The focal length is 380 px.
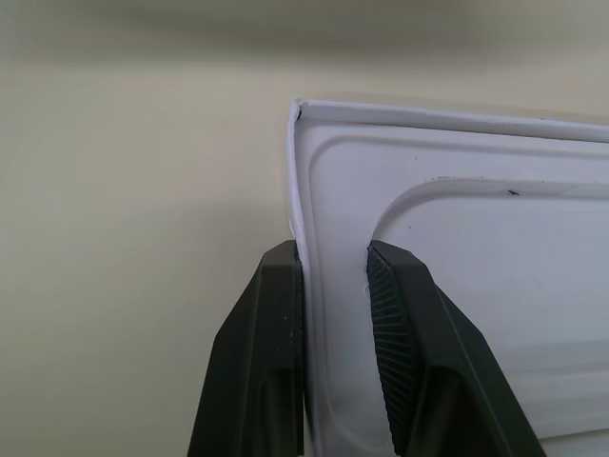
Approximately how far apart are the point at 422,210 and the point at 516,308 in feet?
0.126

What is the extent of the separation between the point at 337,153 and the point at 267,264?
4.5 centimetres

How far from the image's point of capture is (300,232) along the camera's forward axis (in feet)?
0.305

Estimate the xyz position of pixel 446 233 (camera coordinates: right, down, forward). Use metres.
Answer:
(0.043, 0.002, 0.109)

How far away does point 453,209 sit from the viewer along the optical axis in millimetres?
112

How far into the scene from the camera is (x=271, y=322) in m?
0.064

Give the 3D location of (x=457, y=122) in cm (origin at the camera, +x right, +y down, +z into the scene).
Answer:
(5.0, -3.3, 11.8)

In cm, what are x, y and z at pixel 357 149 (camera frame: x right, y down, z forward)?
(1.7, -2.3, 10.8)

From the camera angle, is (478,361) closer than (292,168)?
Yes

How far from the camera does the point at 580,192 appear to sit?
125 mm

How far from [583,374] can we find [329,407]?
7.3 centimetres

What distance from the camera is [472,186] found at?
11.5 cm

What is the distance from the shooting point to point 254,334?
63 millimetres

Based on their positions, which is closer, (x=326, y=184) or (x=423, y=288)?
(x=423, y=288)

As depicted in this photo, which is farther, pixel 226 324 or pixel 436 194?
pixel 436 194

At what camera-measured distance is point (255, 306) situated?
6.8cm

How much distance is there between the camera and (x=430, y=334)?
0.205ft

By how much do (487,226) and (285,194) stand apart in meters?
0.063

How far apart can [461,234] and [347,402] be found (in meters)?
0.059

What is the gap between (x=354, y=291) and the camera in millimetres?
93
